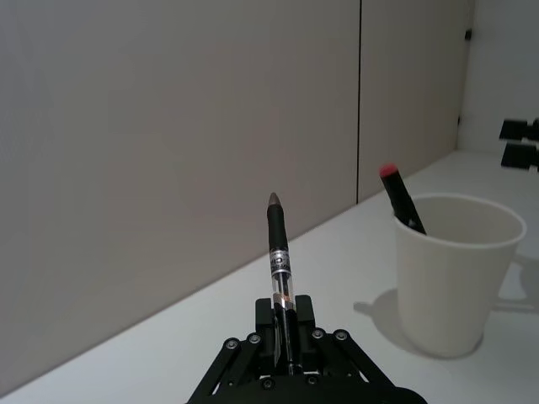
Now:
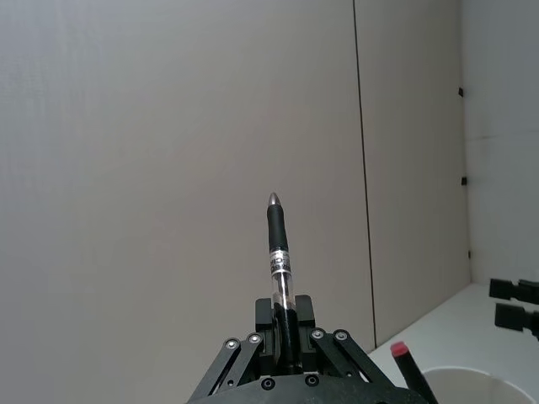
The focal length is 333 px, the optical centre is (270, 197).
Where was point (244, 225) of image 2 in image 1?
[218, 54]
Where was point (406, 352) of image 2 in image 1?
[395, 172]
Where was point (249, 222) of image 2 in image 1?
[224, 51]
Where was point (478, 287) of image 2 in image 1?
[464, 154]
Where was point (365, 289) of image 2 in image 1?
[352, 145]
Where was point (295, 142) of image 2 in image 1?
out of view
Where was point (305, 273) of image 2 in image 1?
[289, 120]
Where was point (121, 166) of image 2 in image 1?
out of view
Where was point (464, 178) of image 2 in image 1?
[469, 31]
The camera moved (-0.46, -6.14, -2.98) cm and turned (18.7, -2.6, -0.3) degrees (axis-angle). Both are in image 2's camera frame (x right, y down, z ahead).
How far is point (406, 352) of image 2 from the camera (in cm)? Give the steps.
Same point in image 1: (395, 172)
Lens distortion: small
Without the rotation = (395, 172) rotated by (-18.7, 2.6, 0.3) degrees = (417, 284)
Shift in y = 284 - 352 = -68 px
Pixels from centre = 284 - 197 = 87 px
Depth = (focal length × move down - pixels from centre × move ahead) / shift = (333 × (-6.14) - 87 × (-2.98)) / (-68) = (-2044.62 - (-259.26)) / (-68) = -1785.36 / (-68) = 26.3 cm
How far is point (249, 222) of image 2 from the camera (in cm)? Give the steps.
Same point in image 1: (224, 51)
Lens distortion: small
Without the rotation = (224, 51) rotated by (-18.7, 2.6, 0.3) degrees = (243, 168)
Shift in y = 168 - 222 = -54 px
Pixels from centre = 168 - 197 = -29 px
Depth = (focal length × move down - pixels from centre × move ahead) / shift = (333 × (-6.14) - (-29) × (-2.98)) / (-54) = (-2044.62 - 86.42) / (-54) = -2131.04 / (-54) = 39.5 cm
